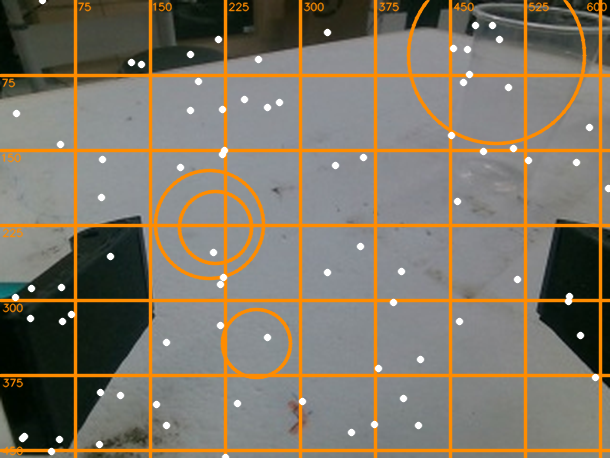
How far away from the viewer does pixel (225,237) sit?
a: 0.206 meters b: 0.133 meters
a
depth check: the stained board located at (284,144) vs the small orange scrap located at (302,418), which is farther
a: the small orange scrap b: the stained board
b
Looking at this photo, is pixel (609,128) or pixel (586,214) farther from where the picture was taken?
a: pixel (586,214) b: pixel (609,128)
b
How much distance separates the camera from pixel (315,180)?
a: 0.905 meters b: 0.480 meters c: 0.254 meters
c
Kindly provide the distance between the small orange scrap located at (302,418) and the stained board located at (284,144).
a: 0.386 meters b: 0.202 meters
b
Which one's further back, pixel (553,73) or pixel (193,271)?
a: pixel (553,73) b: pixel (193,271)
a
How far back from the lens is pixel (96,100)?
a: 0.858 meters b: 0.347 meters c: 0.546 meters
b
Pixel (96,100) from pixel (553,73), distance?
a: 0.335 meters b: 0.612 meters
a
